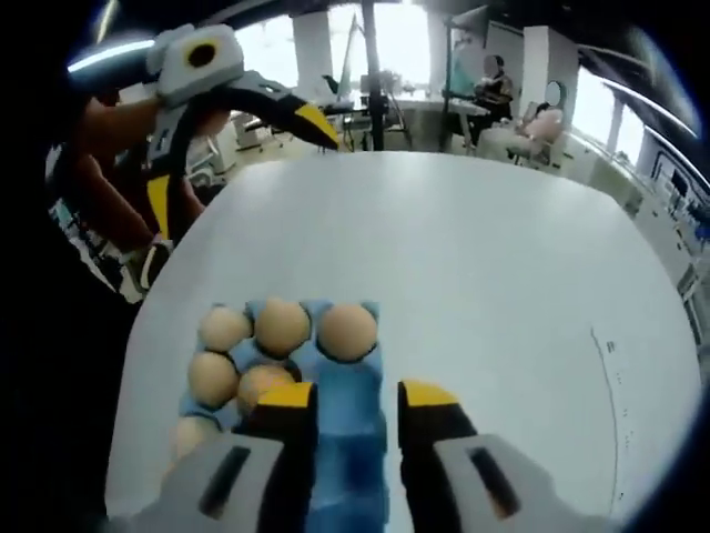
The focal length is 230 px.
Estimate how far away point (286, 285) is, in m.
0.22
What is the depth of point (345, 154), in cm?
47.6
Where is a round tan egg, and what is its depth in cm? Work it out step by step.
Position in the image: (346, 327)
Edge pixels: (347, 304), (347, 361)
Apparent size = 361 - 304 = 57 px
Physical size ≈ 3.7 cm
Depth = focal length * physical size / apparent size = 230 * 3.7 / 57 = 14.9 cm
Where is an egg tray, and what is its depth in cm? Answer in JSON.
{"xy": [338, 455], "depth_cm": 10.2}
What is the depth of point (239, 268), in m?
0.24
